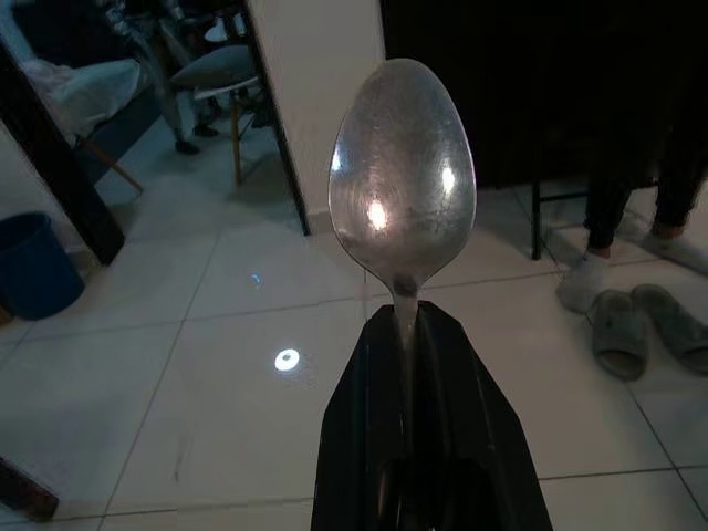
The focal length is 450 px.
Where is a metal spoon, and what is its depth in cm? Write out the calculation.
Position in the image: (402, 183)
Edge pixels: (331, 219), (474, 219)
Size in pixels = 474 - 331 = 143 px
Real size ≈ 3.7 cm
Depth = focal length * real size / size in pixels = 450 * 3.7 / 143 = 11.6 cm
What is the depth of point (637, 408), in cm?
86.5
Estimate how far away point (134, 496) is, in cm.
90.2
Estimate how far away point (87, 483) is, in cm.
94.0
